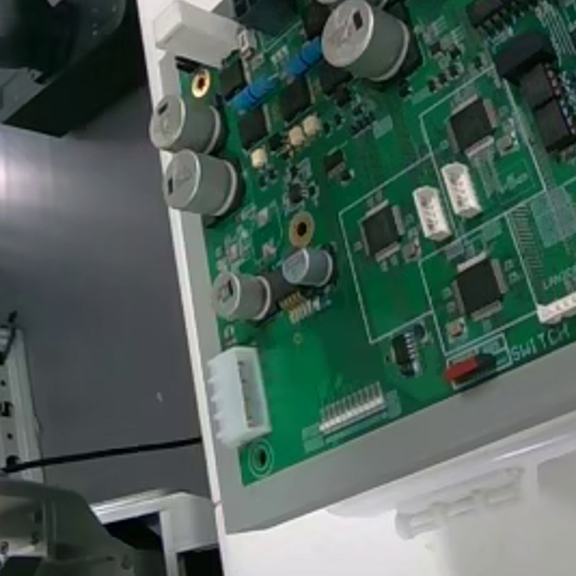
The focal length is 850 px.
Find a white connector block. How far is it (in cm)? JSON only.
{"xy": [238, 400], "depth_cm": 22.3}
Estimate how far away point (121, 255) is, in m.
1.939
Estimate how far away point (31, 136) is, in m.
2.350
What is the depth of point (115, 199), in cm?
200.5
